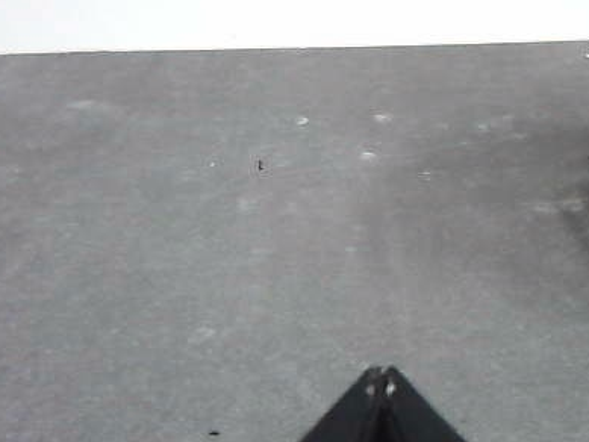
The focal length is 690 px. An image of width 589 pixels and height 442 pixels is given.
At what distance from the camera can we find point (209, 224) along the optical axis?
42.4cm

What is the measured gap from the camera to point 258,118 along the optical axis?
1.859ft

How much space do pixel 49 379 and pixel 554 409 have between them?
0.219 metres

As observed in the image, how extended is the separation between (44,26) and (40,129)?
22.0 cm

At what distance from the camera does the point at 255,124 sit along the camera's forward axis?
0.557 meters

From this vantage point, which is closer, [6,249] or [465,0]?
[6,249]

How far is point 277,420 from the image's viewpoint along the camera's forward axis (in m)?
0.283

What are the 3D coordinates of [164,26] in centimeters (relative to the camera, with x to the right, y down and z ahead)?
(-13.1, -19.8, 73.6)

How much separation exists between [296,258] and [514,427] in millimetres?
160

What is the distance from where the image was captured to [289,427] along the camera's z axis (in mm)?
279

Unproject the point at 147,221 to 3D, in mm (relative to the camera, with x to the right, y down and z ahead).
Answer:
(-88, 1, 432)

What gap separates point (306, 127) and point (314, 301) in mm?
228

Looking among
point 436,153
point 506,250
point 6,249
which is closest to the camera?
point 506,250

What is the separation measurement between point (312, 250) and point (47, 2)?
0.481m

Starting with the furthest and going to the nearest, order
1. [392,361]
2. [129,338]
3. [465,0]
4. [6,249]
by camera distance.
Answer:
[465,0] → [6,249] → [129,338] → [392,361]

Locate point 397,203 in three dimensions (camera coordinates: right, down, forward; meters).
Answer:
(0.065, -0.011, 0.433)

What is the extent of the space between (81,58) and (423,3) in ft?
1.147

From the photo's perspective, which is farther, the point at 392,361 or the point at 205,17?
the point at 205,17

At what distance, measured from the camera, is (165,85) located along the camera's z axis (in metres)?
0.647

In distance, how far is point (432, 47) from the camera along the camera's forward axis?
71.6 centimetres

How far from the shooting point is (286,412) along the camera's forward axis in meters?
0.286

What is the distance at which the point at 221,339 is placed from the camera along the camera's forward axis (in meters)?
0.330

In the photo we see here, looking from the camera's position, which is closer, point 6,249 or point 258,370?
point 258,370
